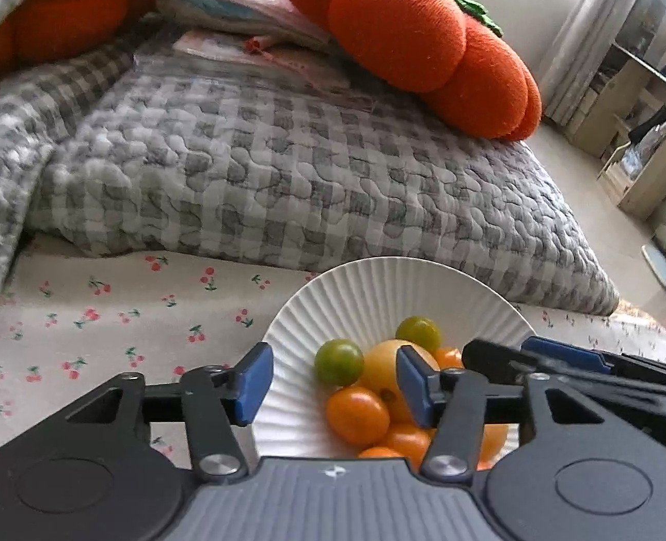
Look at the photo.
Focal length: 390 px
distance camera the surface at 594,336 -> 13.3 in.
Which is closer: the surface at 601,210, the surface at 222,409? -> The surface at 222,409.
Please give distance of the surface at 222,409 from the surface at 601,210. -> 74.3 in.
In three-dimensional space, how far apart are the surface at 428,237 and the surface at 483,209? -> 2.5 in.
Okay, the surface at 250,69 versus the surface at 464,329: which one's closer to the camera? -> The surface at 464,329.
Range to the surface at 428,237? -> 11.6 in.
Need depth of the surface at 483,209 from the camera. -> 12.3 in.
